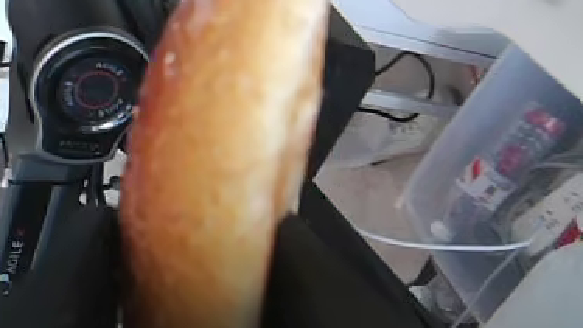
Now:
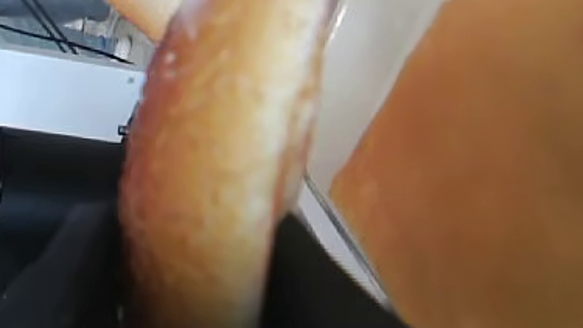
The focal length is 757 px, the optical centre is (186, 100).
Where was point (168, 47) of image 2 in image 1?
moved
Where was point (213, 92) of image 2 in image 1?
moved
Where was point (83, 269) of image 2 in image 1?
on the gripper
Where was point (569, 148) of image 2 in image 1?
out of view
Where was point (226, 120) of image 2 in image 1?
moved
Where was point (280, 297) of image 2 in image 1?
on the gripper
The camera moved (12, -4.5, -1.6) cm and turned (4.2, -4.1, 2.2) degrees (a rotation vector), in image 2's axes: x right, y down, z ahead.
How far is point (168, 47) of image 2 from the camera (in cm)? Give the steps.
Same point in image 1: it moved, so can't triangulate
Depth by eye ~ 10.6 cm
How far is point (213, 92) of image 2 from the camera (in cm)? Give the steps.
Same point in image 1: it moved, so can't triangulate
Depth by eye ~ 9.6 cm
